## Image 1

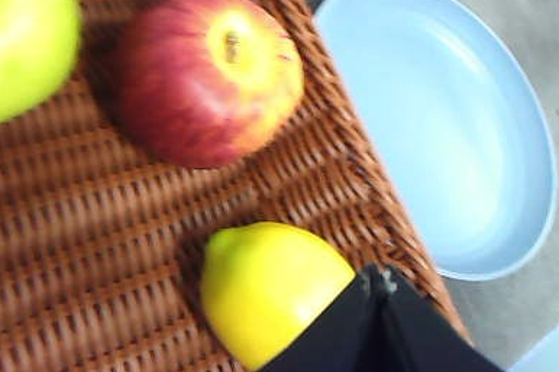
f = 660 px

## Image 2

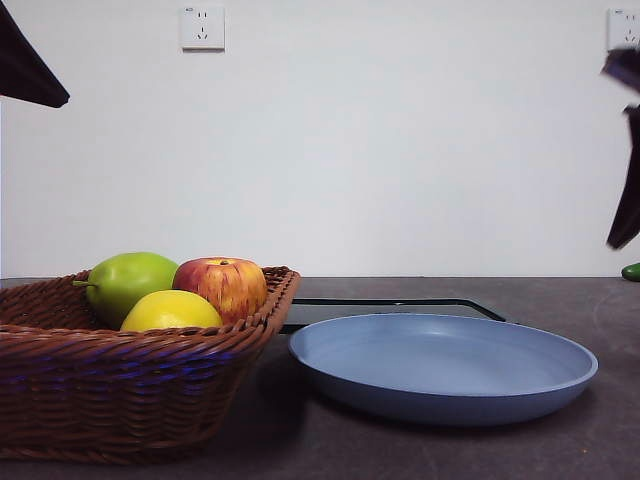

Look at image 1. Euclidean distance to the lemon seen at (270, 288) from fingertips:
12.9 centimetres
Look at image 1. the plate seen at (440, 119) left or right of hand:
right
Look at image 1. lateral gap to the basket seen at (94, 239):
11.5 centimetres to the left
